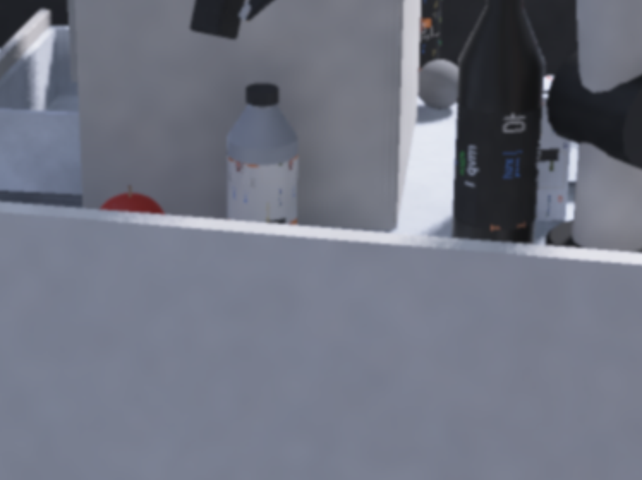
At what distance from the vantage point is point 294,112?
62.25 inches

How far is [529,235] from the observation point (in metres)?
1.536

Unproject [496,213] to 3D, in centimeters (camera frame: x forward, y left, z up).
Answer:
(151.0, -15.6, 2.4)

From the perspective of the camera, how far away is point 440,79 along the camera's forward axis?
191.8 centimetres

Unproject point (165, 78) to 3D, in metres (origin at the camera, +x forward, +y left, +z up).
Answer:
(1.582, 0.146, 0.153)

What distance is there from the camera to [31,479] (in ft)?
4.529

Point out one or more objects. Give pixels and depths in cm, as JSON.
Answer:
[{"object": "bottle", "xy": [261, 162], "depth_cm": 151.3}, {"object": "charger", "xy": [218, 6], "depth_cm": 117.2}]

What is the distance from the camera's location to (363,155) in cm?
159.0

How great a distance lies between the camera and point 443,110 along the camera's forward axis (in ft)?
6.396

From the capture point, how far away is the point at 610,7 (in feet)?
4.567

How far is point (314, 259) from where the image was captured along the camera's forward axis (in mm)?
1260
